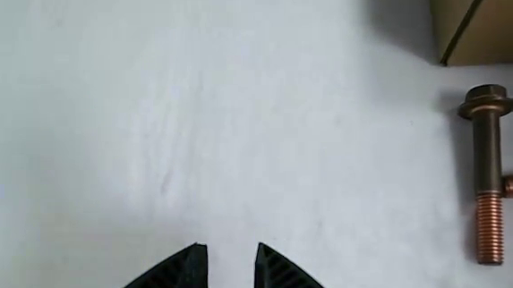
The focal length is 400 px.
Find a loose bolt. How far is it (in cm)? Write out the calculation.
Pixel: (488, 182)
Edge pixels: (485, 85), (485, 264)
Size in pixels = 264 − 85 = 179 px
True size ≈ 7.7 cm
Depth = focal length × true size ÷ size in pixels = 400 × 7.7 ÷ 179 = 17.2 cm
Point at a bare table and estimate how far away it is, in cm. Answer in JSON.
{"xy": [119, 117], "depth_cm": 22.0}
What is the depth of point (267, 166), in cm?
19.8
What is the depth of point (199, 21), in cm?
23.5
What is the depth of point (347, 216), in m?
0.18
